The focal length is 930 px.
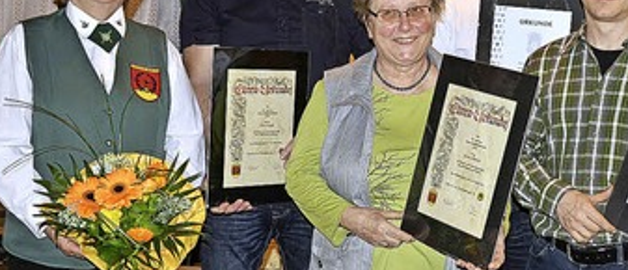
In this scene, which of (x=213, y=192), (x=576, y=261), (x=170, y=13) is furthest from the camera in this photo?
(x=170, y=13)

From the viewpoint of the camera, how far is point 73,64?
2.44 meters

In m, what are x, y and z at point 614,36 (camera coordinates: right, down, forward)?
(0.74, -0.24, 2.24)

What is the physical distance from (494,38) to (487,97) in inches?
28.9

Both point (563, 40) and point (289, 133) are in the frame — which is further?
point (289, 133)

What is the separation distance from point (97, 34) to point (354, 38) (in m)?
0.87

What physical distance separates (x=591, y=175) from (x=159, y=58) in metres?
1.19

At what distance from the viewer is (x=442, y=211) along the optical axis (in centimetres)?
224

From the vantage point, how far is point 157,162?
2401 millimetres

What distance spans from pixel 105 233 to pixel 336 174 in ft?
1.94

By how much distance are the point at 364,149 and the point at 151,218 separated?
55 centimetres

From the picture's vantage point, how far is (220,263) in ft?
9.43

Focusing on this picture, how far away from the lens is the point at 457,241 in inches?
87.5

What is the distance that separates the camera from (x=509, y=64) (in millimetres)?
2853

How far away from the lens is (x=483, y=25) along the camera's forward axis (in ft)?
9.47

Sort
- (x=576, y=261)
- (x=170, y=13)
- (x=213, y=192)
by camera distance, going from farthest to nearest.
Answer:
(x=170, y=13) → (x=213, y=192) → (x=576, y=261)

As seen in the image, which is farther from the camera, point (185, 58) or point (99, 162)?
point (185, 58)

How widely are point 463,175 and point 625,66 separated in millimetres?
478

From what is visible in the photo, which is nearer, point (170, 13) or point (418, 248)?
point (418, 248)

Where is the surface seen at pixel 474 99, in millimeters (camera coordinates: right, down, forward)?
(385, -85, 2206)

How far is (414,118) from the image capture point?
238 centimetres

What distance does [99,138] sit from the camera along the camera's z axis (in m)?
2.44

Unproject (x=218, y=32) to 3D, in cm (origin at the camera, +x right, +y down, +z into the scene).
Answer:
(-30, -32, 293)
